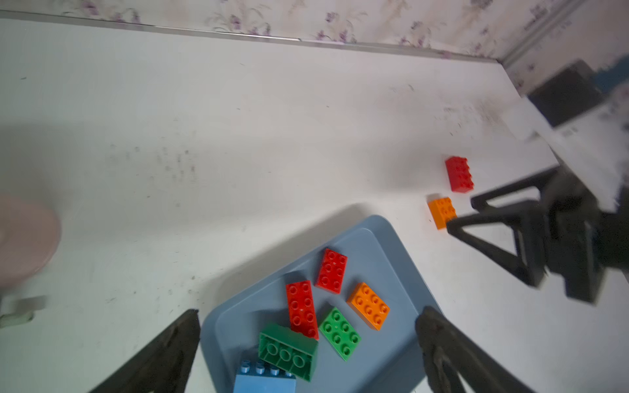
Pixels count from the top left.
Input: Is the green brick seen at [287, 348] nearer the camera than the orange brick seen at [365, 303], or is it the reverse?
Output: The green brick.
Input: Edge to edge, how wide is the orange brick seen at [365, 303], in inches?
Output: 1.4 in.
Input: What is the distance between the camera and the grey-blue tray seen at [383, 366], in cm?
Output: 29.2 cm.
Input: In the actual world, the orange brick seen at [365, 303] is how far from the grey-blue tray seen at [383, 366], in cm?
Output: 8.1 cm.
